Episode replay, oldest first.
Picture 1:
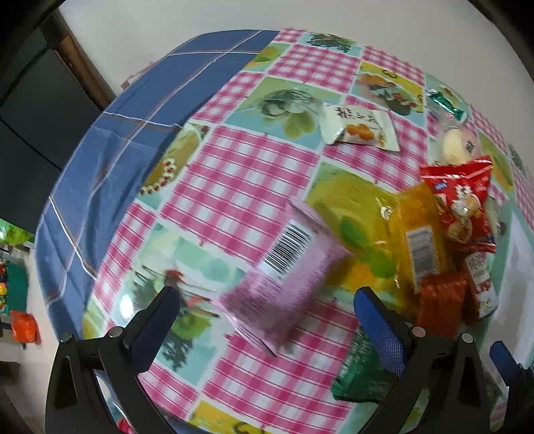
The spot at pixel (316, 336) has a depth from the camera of 14.4 cm.
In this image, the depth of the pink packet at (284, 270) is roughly 12.9 cm.
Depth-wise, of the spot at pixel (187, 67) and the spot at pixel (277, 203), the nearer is the spot at pixel (277, 203).
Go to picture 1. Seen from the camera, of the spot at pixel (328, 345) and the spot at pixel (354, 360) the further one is the spot at pixel (328, 345).
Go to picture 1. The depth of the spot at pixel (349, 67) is 23.3 cm.
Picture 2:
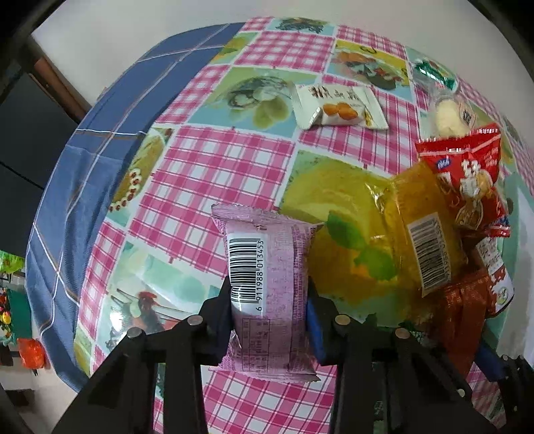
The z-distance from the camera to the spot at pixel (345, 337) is 6.5 cm.
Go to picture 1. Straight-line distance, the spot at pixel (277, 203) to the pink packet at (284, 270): 7.3 cm.
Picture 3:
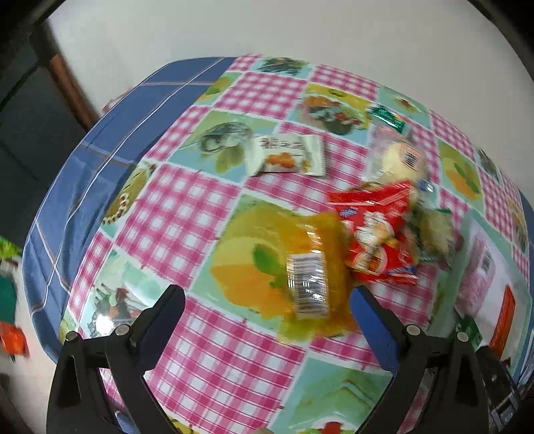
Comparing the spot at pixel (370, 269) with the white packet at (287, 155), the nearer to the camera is the spot at pixel (370, 269).
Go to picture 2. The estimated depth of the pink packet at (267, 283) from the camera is 9.1 cm.
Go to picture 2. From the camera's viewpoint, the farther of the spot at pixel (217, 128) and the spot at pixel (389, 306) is the spot at pixel (217, 128).
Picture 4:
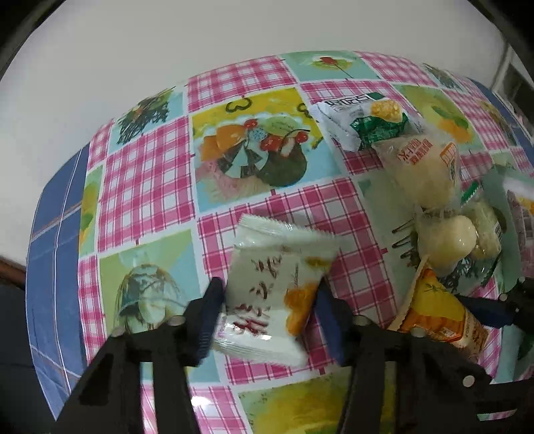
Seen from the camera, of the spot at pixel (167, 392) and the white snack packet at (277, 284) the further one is the white snack packet at (277, 284).
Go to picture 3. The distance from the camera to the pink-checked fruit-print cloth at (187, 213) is 21.5 cm.
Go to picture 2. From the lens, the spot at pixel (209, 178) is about 16.6 cm away.
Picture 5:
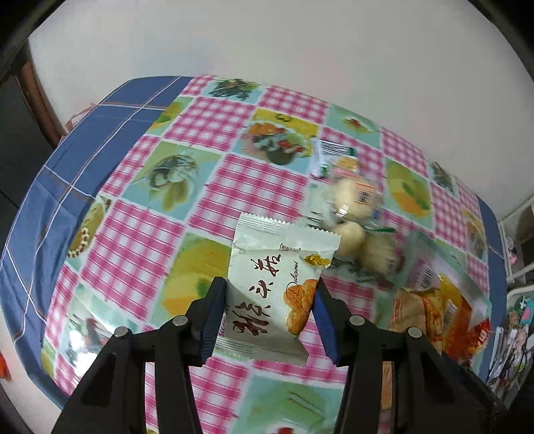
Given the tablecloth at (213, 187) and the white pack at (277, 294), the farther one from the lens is the tablecloth.
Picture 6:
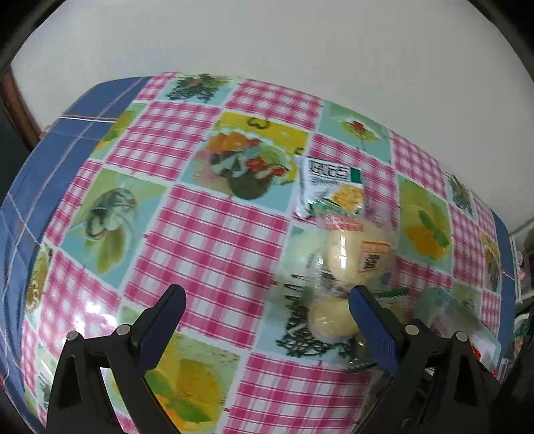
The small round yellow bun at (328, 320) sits 14.0 cm from the camera.
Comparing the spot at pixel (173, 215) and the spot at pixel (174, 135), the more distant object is the spot at pixel (174, 135).
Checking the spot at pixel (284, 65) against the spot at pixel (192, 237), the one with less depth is the spot at pixel (192, 237).
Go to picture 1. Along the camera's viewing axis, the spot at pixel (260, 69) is 25.1 cm out.
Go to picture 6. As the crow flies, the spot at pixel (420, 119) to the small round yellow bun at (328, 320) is 33.2 cm.
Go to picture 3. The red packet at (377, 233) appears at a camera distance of 12.6 cm.
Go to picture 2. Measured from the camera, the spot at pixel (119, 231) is 16.5 cm away.
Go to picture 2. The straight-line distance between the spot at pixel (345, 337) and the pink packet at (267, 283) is 4.2 cm.
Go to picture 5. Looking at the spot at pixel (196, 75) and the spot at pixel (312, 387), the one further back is the spot at pixel (196, 75).
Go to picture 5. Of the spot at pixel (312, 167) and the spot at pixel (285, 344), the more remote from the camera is the spot at pixel (312, 167).
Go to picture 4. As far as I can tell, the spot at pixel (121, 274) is 14.8 cm from the camera.
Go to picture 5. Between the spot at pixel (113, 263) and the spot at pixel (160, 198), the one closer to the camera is the spot at pixel (113, 263).
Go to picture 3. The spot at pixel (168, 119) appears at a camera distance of 28.8 cm.
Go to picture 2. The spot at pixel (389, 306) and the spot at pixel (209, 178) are 17.5 cm apart.
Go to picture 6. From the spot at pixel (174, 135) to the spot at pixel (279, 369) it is 27.5 cm.
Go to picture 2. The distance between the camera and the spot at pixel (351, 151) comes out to 15.8 cm.
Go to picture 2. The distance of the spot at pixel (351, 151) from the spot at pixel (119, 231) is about 22.8 cm.
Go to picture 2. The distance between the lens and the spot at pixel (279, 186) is 15.7 cm.
